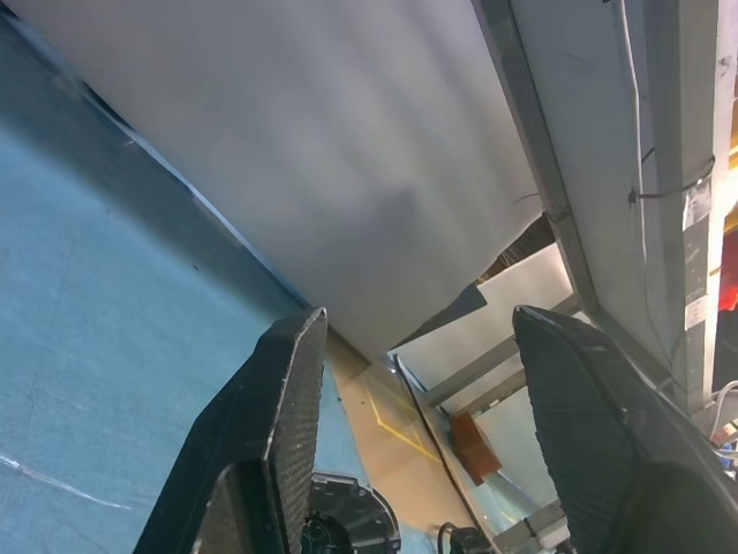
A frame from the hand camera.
point (533, 151) distance from lens = 67.1 cm
depth at point (475, 238) = 79.3 cm
d_depth(point (653, 255), point (185, 397)) = 17.3 cm
distant one of point (167, 238), point (383, 21) = point (383, 21)
point (684, 361) camera distance = 66.7 cm
3D distance between point (533, 151) and point (167, 238) = 51.6 cm
